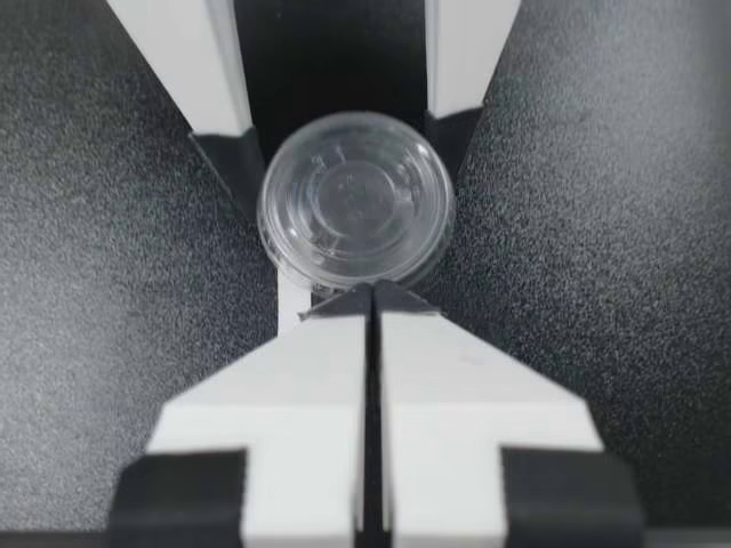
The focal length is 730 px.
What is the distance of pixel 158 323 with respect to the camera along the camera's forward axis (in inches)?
7.56

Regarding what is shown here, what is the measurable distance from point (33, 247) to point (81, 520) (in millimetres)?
74

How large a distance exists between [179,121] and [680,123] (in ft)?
0.468

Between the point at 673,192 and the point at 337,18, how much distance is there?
4.29 inches

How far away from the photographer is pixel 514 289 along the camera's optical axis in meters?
0.193

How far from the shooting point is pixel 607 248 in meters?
0.196

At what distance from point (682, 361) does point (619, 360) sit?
0.053 feet

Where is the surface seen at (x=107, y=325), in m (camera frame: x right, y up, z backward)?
(-0.067, -0.011, -0.192)

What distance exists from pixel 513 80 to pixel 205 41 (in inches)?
4.44

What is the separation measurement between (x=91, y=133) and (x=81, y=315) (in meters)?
0.054

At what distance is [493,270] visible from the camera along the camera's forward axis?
0.639 feet

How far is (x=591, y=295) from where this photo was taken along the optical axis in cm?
19.2

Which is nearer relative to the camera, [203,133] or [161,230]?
[203,133]

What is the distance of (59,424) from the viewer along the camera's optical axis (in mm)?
185

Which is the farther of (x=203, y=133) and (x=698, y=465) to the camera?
(x=698, y=465)

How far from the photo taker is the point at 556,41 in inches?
8.42

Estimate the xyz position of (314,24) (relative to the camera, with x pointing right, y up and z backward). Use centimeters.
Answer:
(-1.4, 7.8, -21.7)

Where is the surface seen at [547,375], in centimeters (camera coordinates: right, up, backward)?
(4.7, -2.3, -18.6)

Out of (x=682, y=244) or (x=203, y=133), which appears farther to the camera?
(x=682, y=244)

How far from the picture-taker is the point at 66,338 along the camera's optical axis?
191mm

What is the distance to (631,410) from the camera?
184mm
